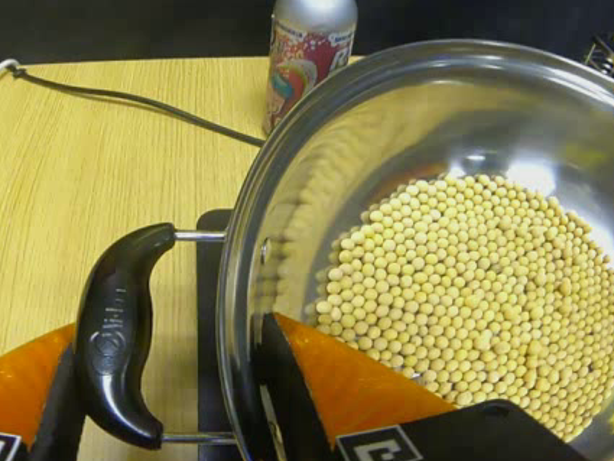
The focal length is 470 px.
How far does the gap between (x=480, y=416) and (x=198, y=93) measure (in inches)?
15.57

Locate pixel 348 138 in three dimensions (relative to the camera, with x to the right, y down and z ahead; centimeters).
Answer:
(1.8, -4.3, 19.2)

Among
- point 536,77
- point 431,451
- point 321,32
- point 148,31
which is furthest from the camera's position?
point 148,31

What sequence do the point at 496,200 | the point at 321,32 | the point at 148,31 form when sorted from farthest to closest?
the point at 148,31
the point at 321,32
the point at 496,200

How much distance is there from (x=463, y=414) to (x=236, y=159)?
1.019 feet

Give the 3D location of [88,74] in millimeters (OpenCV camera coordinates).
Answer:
(-216, -173, 397)

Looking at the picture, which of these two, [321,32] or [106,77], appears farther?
[106,77]

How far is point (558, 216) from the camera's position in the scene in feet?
0.793

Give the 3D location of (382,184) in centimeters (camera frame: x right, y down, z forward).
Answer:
(3.8, -2.5, 22.8)

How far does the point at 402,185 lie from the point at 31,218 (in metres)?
0.260

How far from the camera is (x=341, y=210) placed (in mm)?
215

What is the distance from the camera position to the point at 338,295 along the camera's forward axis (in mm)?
203

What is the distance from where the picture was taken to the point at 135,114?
0.379 metres

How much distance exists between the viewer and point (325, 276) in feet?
0.681

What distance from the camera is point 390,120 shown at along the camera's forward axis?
20.4 centimetres

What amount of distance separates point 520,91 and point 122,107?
33.2 centimetres

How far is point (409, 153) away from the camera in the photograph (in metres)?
0.228

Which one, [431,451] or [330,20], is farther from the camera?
[330,20]

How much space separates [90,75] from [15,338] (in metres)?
0.302

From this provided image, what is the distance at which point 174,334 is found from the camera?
0.269 meters

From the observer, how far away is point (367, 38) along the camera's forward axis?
581mm

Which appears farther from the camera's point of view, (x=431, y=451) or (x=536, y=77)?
(x=536, y=77)

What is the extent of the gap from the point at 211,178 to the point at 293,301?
0.195m
